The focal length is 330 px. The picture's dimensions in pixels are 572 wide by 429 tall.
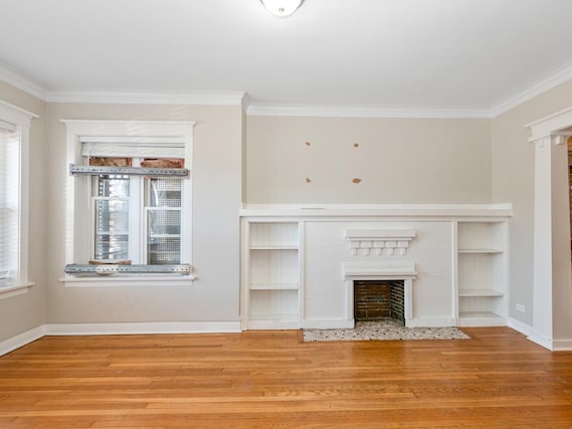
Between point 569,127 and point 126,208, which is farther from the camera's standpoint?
point 126,208

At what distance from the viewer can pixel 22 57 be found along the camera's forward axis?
2.95 m

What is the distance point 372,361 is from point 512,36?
111 inches

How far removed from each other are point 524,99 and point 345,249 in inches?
98.5

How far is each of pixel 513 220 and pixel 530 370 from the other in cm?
167

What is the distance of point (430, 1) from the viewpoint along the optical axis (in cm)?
206

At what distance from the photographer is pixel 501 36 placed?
2.42m

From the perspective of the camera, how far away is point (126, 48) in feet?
8.98

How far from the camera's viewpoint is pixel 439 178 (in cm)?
402

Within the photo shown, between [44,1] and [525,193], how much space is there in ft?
14.6

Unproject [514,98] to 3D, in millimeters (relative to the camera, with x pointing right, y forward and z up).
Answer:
(2535, 3558, 1282)

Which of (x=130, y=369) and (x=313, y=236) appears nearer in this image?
(x=130, y=369)

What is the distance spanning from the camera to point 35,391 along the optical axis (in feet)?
8.18

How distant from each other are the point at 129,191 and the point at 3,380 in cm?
197

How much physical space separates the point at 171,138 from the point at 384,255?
2.74 m

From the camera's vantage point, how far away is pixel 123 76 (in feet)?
10.7

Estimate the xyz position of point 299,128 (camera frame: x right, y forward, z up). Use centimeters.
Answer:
(16, 398, 104)

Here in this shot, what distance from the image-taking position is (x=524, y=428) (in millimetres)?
1932

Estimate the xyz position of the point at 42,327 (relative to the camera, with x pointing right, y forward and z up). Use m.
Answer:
(-2.58, 3.61, -1.20)

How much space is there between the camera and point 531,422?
78.0 inches

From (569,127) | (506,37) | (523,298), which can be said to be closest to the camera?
(506,37)

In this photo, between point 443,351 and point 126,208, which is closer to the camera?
point 443,351

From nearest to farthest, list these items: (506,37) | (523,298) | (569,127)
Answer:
(506,37) < (569,127) < (523,298)
